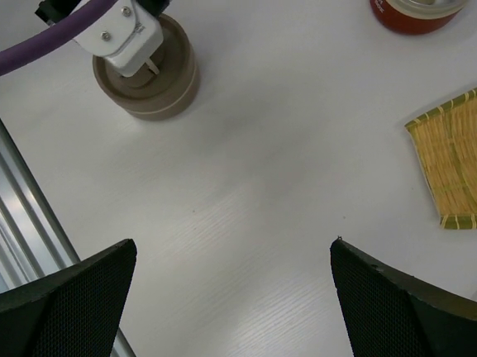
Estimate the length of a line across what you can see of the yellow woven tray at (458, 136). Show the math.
True span ~ 14.6 cm
Edges: (454, 99), (454, 228)
Span in the image = 228 - 99 = 129 px
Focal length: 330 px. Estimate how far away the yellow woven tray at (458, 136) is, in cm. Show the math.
Depth = focal length * true span / span in the image = 330 * 14.6 / 129 = 37.3 cm
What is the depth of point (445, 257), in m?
0.376
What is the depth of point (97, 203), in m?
0.416
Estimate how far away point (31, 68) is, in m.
0.443
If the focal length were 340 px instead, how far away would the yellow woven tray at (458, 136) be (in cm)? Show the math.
Depth = focal length * true span / span in the image = 340 * 14.6 / 129 = 38.5 cm
